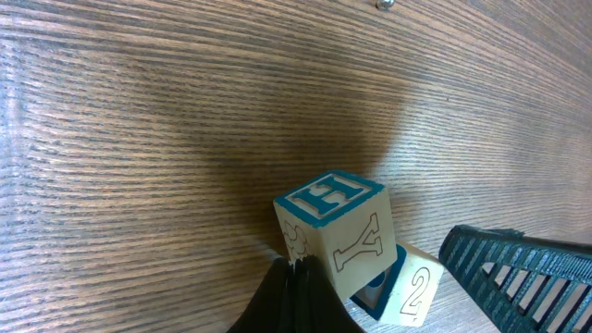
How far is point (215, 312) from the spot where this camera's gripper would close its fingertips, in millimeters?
36

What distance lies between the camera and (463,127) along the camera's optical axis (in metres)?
0.167

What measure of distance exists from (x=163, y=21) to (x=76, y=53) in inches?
0.90

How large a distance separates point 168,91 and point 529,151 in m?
0.247

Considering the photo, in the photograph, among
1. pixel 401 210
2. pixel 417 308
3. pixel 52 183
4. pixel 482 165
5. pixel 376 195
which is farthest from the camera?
pixel 482 165

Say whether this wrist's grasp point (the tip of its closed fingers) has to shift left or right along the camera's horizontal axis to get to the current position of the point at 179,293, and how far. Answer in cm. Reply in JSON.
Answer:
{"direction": "left", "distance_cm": 3.8}

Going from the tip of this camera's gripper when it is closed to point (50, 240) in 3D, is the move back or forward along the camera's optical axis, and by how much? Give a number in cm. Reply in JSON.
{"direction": "back", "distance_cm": 1.8}

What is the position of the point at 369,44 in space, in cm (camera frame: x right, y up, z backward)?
(2.9, 4.9, -12.1)

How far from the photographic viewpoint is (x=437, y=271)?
0.405 ft

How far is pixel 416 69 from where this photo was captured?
13.8cm

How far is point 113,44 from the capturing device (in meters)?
0.077

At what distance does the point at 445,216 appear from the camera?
0.572 ft

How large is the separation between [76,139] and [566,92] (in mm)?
316

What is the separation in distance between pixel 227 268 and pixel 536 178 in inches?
9.92

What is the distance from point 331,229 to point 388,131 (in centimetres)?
6.7

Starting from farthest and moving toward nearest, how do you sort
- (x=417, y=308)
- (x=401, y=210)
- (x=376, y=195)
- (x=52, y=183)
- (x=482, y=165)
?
1. (x=482, y=165)
2. (x=401, y=210)
3. (x=417, y=308)
4. (x=376, y=195)
5. (x=52, y=183)

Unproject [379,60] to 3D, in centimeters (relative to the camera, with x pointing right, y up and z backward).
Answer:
(3.5, 4.5, -12.5)

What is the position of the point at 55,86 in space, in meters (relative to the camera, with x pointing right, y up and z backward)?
(-0.059, 0.020, -0.072)

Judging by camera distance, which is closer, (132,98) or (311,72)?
(132,98)

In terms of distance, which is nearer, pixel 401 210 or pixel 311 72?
pixel 311 72

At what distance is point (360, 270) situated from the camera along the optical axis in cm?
9.7

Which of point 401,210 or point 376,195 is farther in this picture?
point 401,210

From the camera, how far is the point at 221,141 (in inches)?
3.80

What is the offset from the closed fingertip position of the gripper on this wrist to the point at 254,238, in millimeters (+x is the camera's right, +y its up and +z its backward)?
(-14, 8, -15)

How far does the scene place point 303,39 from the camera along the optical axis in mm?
105

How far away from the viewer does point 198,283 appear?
102 mm
